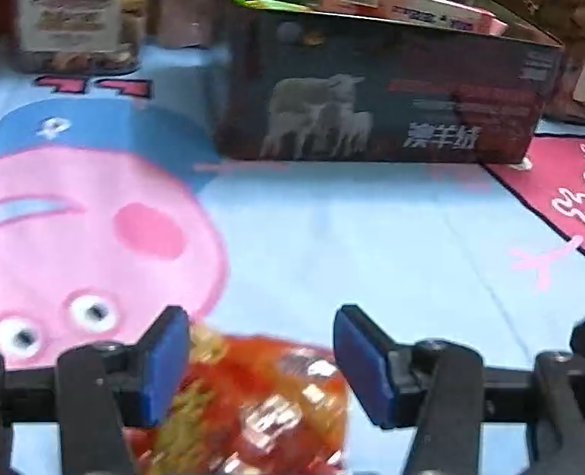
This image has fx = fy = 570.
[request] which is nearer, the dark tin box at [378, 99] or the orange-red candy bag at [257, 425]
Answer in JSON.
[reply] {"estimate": "orange-red candy bag"}
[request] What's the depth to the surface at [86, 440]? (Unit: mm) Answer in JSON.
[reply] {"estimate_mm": 70}
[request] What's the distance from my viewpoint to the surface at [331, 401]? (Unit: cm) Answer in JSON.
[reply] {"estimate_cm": 19.4}
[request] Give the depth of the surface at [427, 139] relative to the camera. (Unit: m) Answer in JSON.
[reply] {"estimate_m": 0.321}
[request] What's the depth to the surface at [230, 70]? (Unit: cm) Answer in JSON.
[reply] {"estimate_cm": 27.3}
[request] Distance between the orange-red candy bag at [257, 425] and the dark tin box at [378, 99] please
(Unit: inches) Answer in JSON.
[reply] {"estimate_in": 7.4}
